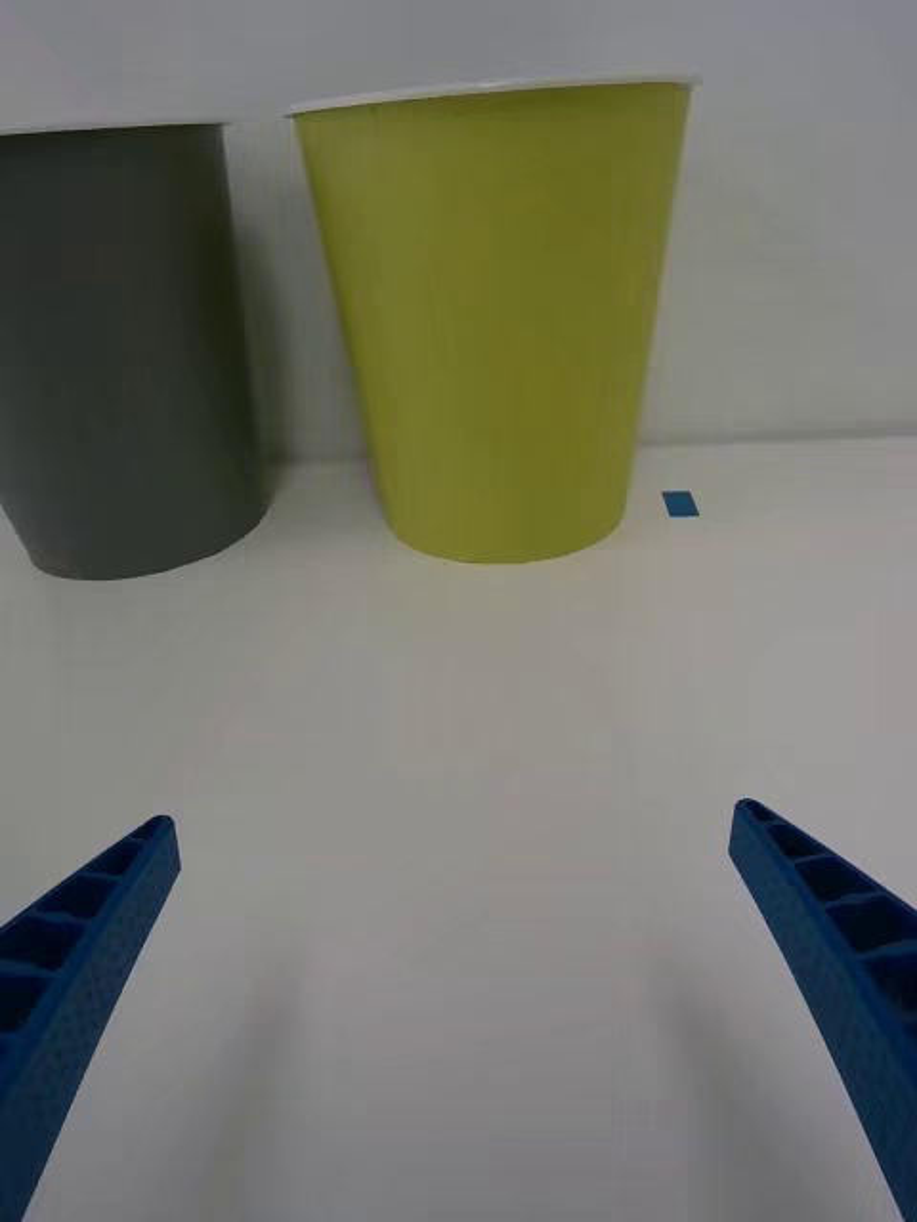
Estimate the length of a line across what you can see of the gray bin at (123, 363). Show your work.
Actual span ≈ 23.1 cm
Edge pixels: (117, 128), (139, 576)
Span in pixels = √((139 - 117)² + (576 - 128)²) = 449 px
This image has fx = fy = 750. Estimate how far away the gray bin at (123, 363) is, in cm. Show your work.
Depth = focal length × actual span / span in pixels = 750 × 23.1 / 449 = 38.6 cm
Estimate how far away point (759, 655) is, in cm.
34.8
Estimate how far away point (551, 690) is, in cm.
33.6
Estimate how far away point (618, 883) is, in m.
0.25
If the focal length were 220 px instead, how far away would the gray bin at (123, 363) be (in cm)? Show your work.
Depth = focal length × actual span / span in pixels = 220 × 23.1 / 449 = 11.3 cm
